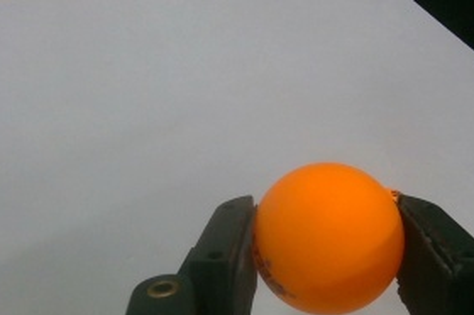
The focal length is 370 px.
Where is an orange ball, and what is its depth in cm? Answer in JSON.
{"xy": [327, 222], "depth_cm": 7.1}
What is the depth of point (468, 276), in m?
0.067
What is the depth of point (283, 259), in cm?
7.4
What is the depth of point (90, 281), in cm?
17.8
